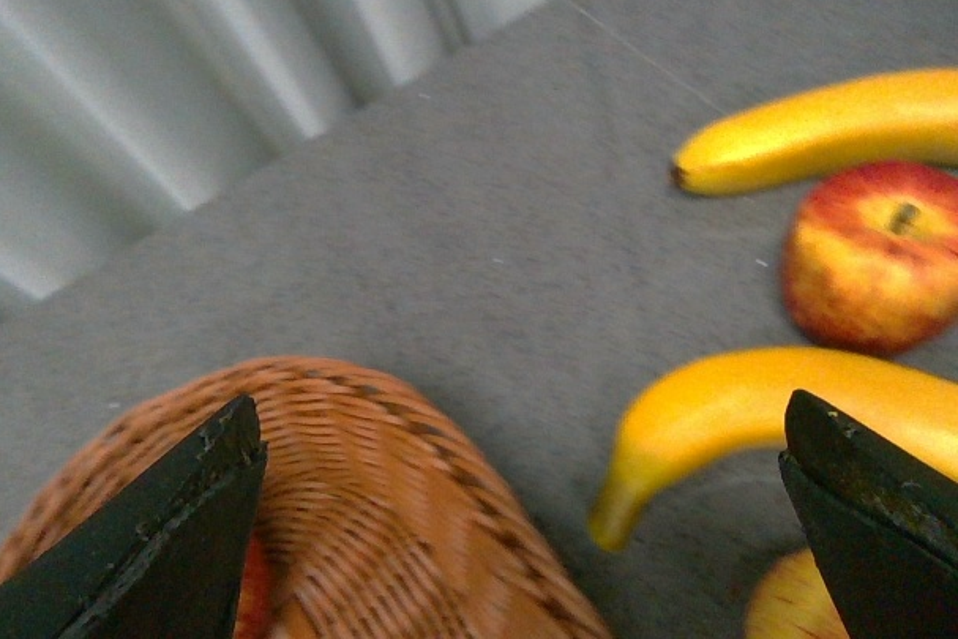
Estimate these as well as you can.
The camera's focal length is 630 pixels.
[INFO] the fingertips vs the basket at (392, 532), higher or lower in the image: Higher
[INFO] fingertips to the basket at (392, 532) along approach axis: 9.8 centimetres
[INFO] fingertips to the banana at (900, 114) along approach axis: 20.1 centimetres
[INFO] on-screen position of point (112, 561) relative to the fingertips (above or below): Below
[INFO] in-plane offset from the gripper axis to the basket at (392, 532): Left by 3.4 centimetres / down by 16.1 centimetres
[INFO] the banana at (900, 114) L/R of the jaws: Right
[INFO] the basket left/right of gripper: Left
